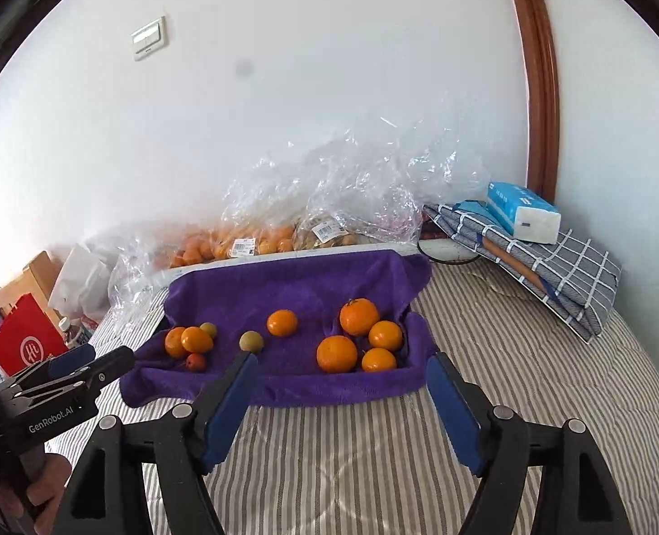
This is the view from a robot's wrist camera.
(1) At what distance from the camera does the small red fruit near (195, 362) appear? A rough figure will do. Say it as you would aloud.
Solution: eleven inches
(2) At what distance from the camera does the orange near (281, 322) appear? A rough figure will do. Say it as you would aloud.
Solution: twelve inches
(3) At what distance from the camera does the purple towel near (291, 287) appear? A rough figure will do. Say it as you would aloud.
Solution: fifteen inches
(4) At what distance from the camera does pixel (527, 294) appear? A rough figure will do. Say it as you would aloud.
Solution: twelve inches
(5) At what distance from the camera does the yellow-green fruit near (250, 341) appear? A rough figure will do. Say it as you would aloud.
Solution: twelve inches
(6) At what distance from the camera does pixel (134, 244) appear? A rough figure will do. Say it as you would aloud.
Solution: eighteen inches
(7) How far into the scene is pixel (191, 204), counting from the camera? A rough figure will do. Say it as you would aloud.
Solution: twenty-one inches
(8) Say which is more distant from the camera: the tissue pack near (522, 210) or pixel (161, 393).
Solution: the tissue pack near (522, 210)
